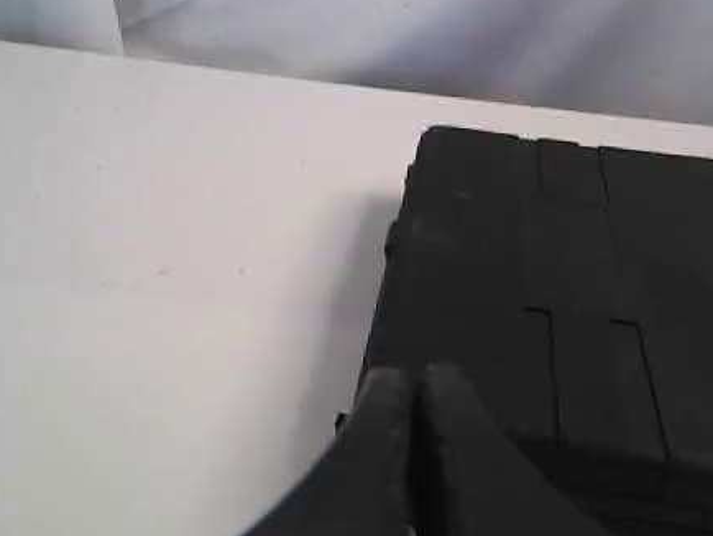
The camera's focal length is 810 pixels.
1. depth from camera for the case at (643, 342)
31.8 cm
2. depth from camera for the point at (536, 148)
45.9 cm
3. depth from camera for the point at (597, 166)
44.3 cm
